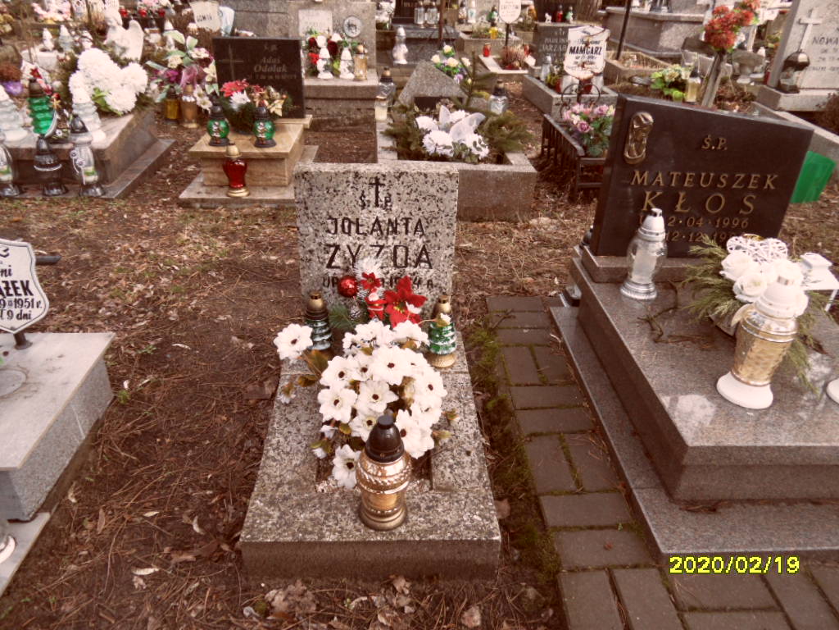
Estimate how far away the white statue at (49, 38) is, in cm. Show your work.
Edge pixels: (47, 27), (49, 51)
Physical size ≈ 19.6 cm
Size in pixels = √((49 - 47)² + (51 - 27)²) = 24 px
Focal length ≈ 580 px
Distance from the camera = focal length × physical size / size in pixels = 580 × 19.6 / 24 = 473.7 cm
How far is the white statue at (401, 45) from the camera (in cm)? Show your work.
Edge pixels: (400, 25), (400, 65)
Physical size ≈ 33.4 cm
Size in pixels = 65 - 25 = 40 px
Distance from the camera = focal length × physical size / size in pixels = 580 × 33.4 / 40 = 484.3 cm
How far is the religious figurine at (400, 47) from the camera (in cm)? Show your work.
Edge pixels: (400, 25), (400, 65)
Physical size ≈ 33.4 cm
Size in pixels = 65 - 25 = 40 px
Distance from the camera = focal length × physical size / size in pixels = 580 × 33.4 / 40 = 484.3 cm
